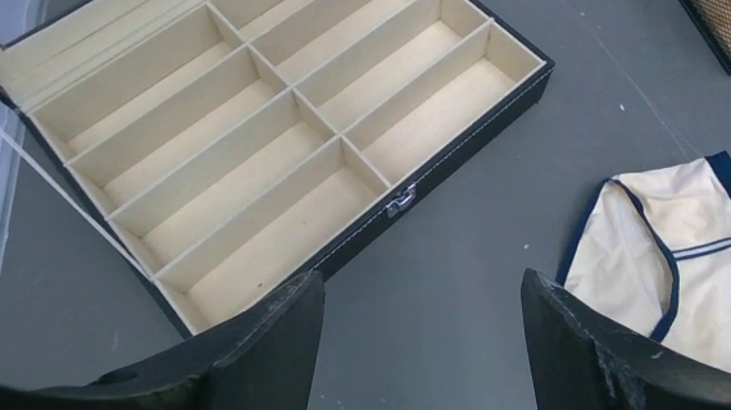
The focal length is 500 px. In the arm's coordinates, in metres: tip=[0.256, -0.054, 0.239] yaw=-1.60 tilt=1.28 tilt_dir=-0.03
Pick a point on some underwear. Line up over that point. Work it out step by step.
Underwear: pixel (673, 256)
Going straight down, the gripper lands at: (417, 373)
Error right in the image: about 0.198 m
Error up in the image: about 0.087 m
Image right, in the arm's axes = (cos(yaw), sin(yaw)) = (cos(-1.60), sin(-1.60)) = (-0.029, -1.000)
Image up, in the arm's axes = (-sin(yaw), cos(yaw)) = (1.000, -0.029)
Move = error right * image right + error up * image up = 0.198 * (-0.029, -1.000) + 0.087 * (1.000, -0.029) = (0.081, -0.201) m
Target = tip + move = (0.256, -0.054) + (0.081, -0.201) = (0.337, -0.255) m
Length of the move = sqrt(0.081^2 + (-0.201)^2) = 0.217 m
Lined up before moving (within 0.02 m)? 0.217 >= 0.02, so no
